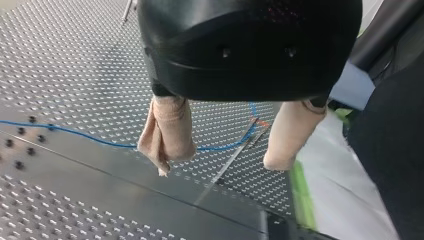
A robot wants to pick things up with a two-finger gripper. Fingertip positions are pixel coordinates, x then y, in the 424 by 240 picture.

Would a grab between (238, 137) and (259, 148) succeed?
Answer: Yes

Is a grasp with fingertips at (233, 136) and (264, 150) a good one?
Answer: Yes

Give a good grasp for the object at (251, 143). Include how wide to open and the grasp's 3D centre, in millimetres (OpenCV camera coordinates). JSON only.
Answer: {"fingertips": [[239, 134], [258, 149]], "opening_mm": 43, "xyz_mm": [61, 23, 549]}

